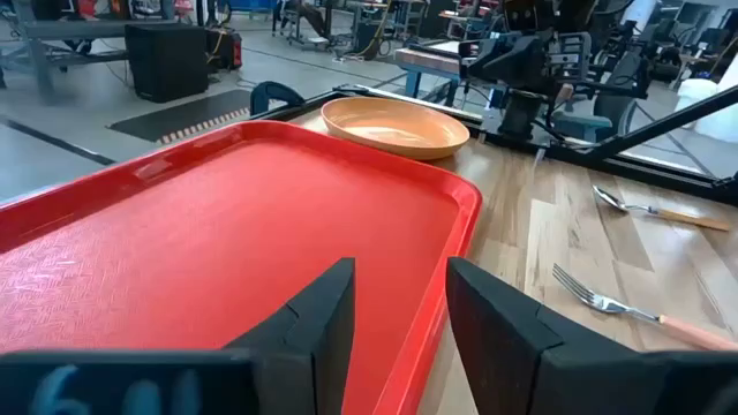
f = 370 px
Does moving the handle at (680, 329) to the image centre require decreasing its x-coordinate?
Yes
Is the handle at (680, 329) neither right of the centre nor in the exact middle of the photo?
No
